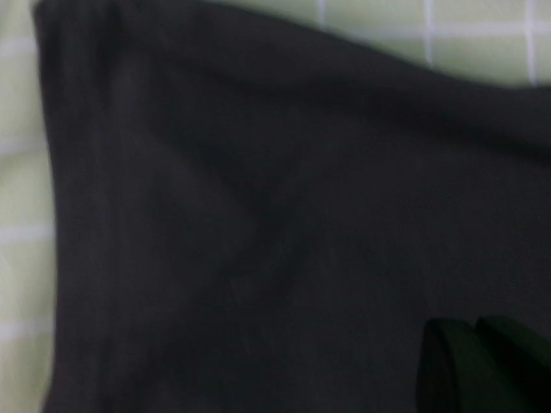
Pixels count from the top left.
the black fabric at x=245, y=221 depth from viewpoint: 23.2 centimetres
pixel x=386, y=92 camera range: 24.6 centimetres
distance camera to pixel x=234, y=95: 23.7 centimetres
camera-to-pixel x=390, y=174 distance: 24.4 centimetres
pixel x=527, y=54 depth value: 26.2 centimetres
